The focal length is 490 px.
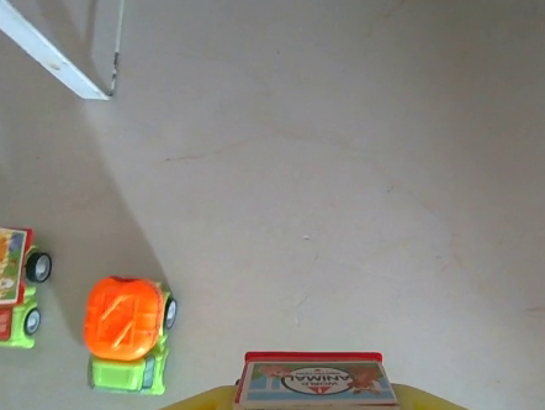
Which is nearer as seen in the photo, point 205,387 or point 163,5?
point 205,387

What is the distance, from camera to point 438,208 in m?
0.204

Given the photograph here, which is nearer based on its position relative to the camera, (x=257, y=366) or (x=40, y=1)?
(x=257, y=366)

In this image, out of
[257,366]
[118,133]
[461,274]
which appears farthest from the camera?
[118,133]

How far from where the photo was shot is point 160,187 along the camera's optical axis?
0.707ft

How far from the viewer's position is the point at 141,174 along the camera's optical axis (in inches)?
8.54

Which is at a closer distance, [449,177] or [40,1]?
[449,177]

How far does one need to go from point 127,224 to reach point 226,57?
8.5 centimetres

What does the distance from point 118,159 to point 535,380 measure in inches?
7.96

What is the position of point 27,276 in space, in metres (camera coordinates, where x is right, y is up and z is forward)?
(-0.099, -0.029, 0.202)

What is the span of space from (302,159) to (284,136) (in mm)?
13

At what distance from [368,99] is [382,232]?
0.059 metres

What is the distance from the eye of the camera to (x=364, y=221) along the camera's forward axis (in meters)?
0.206

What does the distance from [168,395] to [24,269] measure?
77mm

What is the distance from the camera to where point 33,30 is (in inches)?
6.43

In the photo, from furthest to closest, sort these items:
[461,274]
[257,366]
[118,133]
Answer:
1. [118,133]
2. [461,274]
3. [257,366]

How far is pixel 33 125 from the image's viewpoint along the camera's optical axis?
0.224m

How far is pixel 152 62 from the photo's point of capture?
0.224 meters

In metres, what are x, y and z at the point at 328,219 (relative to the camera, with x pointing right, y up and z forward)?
(0.024, -0.006, 0.207)

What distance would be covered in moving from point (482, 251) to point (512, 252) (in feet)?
0.042

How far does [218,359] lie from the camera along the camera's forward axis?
0.665 ft

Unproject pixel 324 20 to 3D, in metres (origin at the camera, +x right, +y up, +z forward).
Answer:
(0.024, 0.082, 0.220)

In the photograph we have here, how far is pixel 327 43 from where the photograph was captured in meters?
0.219
